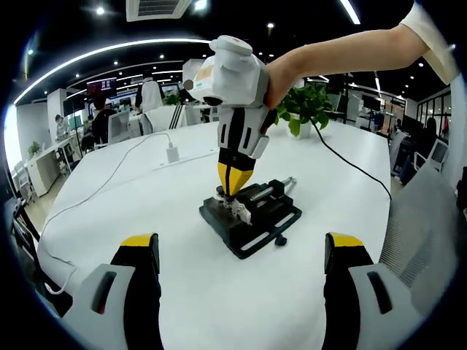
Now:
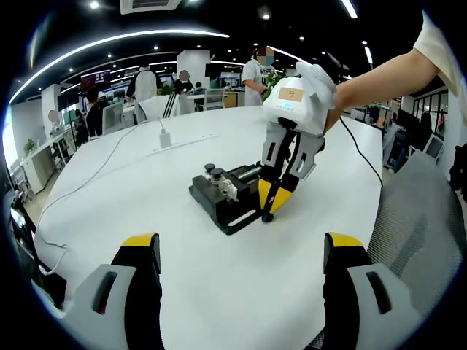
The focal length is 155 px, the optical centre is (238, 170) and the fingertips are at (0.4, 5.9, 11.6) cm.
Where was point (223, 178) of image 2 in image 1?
[236, 201]
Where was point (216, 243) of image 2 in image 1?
[228, 266]
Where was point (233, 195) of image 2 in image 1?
[246, 219]
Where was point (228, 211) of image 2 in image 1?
[241, 235]
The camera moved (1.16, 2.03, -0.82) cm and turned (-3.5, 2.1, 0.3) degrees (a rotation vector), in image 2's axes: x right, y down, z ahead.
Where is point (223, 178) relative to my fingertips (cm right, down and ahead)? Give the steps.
Same point in image 1: (236, 201)
Lens distortion: small
With the camera's turn undone = (236, 201) rotated by (3.5, -2.1, -0.3) degrees = (230, 191)
Disparity in y = 191 - 178 = 13 px
Pixels from centre = 191 - 170 = 21 px
Depth = (focal length × move down - pixels from centre × move ahead) / disparity = (155 × 2.03 - 21 × (-0.82)) / 13 = (314.65 - (-17.22)) / 13 = 331.87 / 13 = 25.5 cm
Right of the camera = (x - centre x) × depth / focal length = (223 - 238) × 25.5 / 155 = -2.5 cm
Down from the camera = (y - centre y) × depth / focal length = (178 - 170) × 25.5 / 155 = 1.3 cm
From the fingertips = (right, down, depth) - fingertips = (-2.5, 1.3, 25.5) - (0.4, 5.9, 11.6) = (-2.9, -4.6, 13.9) cm
Between the fingers? no
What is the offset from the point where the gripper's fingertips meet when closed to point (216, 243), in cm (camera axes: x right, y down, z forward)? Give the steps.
Same point in image 1: (228, 266)
Lens distortion: too large to triangulate
Depth ≈ 19.5 cm
Right of the camera ≈ -3.1 cm
Down from the camera ≈ 10.1 cm
From the fingertips = (right, down, depth) - fingertips = (-3.1, 10.1, 19.5) - (0.4, 5.9, 11.6) = (-3.5, 4.2, 7.9) cm
Between the fingers? no
